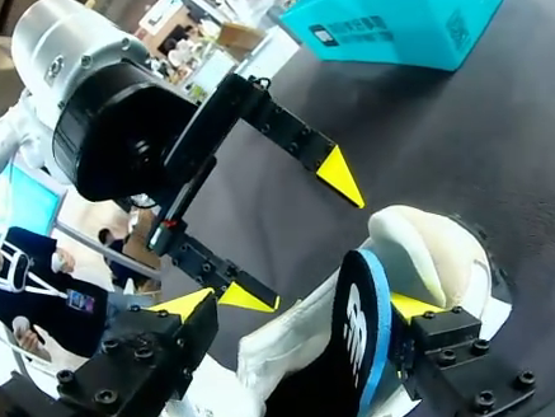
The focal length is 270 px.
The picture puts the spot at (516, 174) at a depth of fifteen centimetres.
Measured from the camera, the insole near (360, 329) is ten centimetres away.
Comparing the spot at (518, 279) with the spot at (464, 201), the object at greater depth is the spot at (464, 201).
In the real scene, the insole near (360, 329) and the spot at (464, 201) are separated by sixteen centimetres, point to point.
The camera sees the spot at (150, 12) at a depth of four hundred thirty-five centimetres.
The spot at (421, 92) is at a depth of twenty-seven centimetres.
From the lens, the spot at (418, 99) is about twenty-seven centimetres away.
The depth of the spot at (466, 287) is eight centimetres.
